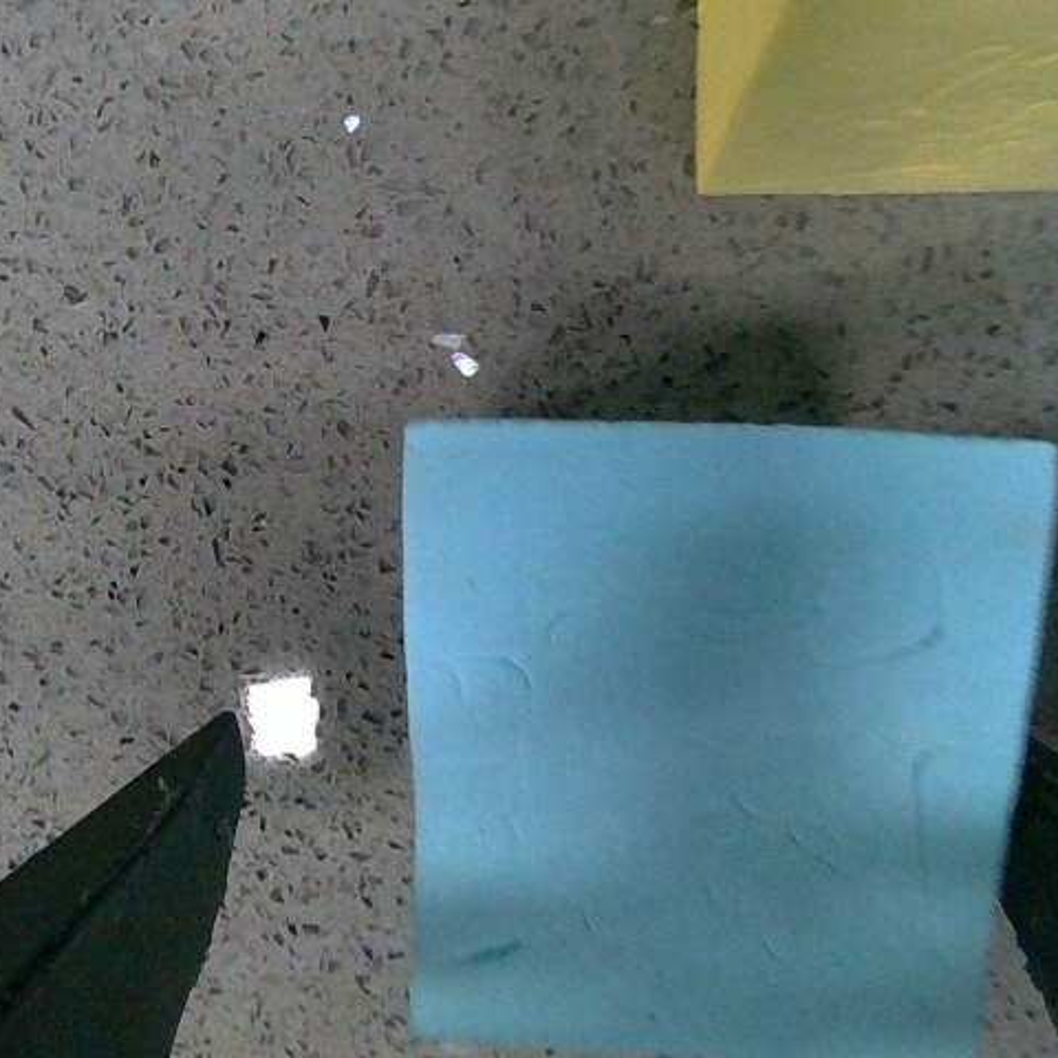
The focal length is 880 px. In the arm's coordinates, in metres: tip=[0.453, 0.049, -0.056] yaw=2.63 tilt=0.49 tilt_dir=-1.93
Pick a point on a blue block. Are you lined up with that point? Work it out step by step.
Blue block: at (724, 728)
Spot straight below the gripper: (583, 736)
Offset right in the picture ≈ 0.012 m
Offset up in the picture ≈ 0.008 m
Picture right, in the arm's axes = (cos(yaw), sin(yaw)) = (cos(2.63), sin(2.63)) = (-0.872, 0.490)
Picture up, in the arm's axes = (-sin(yaw), cos(yaw)) = (-0.490, -0.872)
Move = offset right × picture right + offset up × picture up = 0.012 × (-0.872, 0.490) + 0.008 × (-0.490, -0.872) = (-0.014, -0.001) m
Goal = tip + move = (0.453, 0.049) + (-0.014, -0.001) = (0.439, 0.048) m
Distance to move = √((-0.014)² + (-0.001)²) = 0.014 m
Lined up (within 0.02 m)? 0.014 < 0.02, so yes
